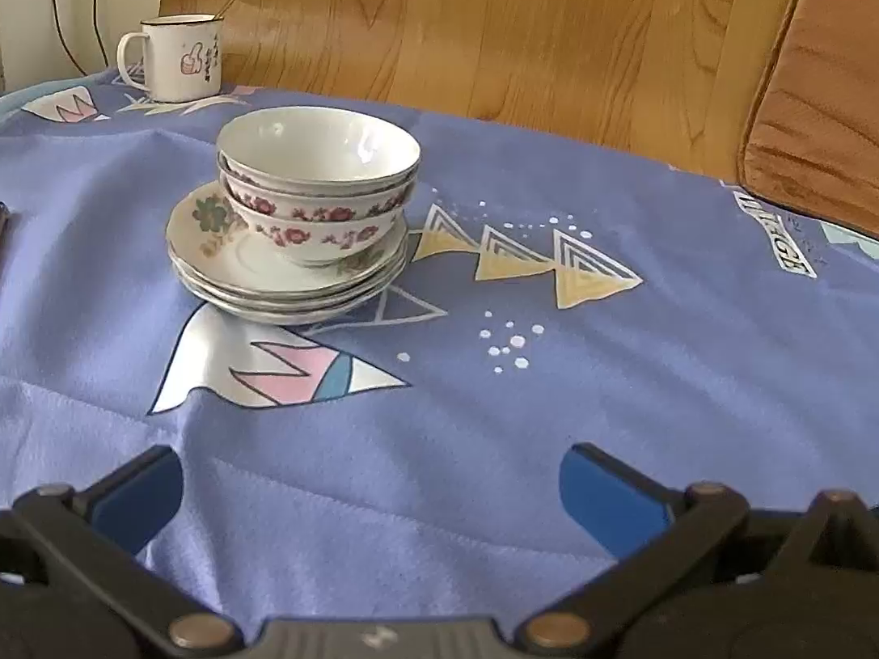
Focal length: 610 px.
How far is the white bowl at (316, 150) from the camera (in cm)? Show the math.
Actual size ≈ 9.1 cm
Edges: (217, 142), (419, 159)
Size in the image = √((419 - 217)² + (159 - 142)²) = 203 px
Depth = focal length × actual size / size in the image = 610 × 9.1 / 203 = 27.3 cm
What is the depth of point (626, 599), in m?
0.062
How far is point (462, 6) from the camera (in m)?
0.589
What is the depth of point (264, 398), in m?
0.236
